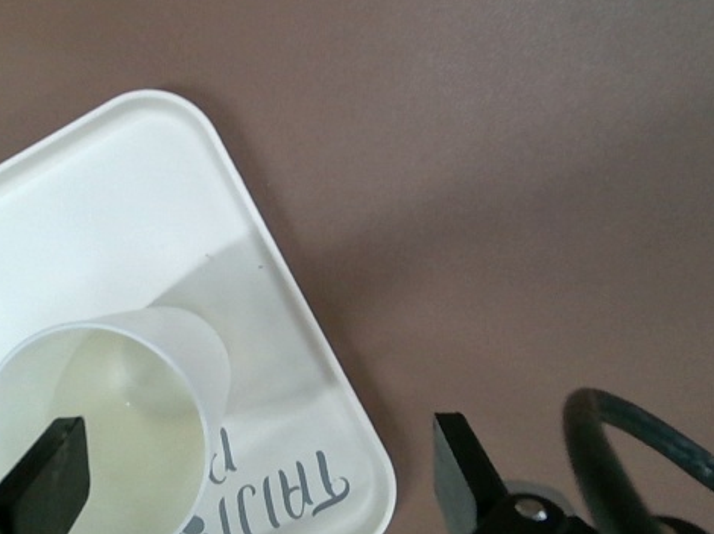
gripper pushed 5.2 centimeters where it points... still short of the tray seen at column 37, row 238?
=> Yes
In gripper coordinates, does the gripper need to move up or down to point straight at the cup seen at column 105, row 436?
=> In gripper coordinates, the vertical direction toward the cup seen at column 105, row 436 is down.
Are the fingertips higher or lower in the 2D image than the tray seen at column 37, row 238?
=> The fingertips are lower in the 2D image.
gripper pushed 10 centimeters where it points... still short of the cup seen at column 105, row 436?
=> No
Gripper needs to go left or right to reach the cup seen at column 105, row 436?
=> That's left.
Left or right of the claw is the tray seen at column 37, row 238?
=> Left, I think.
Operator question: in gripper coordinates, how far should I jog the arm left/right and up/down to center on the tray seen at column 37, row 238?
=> It's 10.7 centimeters to the left and 3.4 centimeters up in the gripper's frame.
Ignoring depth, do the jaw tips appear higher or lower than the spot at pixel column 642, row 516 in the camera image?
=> In the camera image, the jaw tips appear higher than the spot at pixel column 642, row 516.
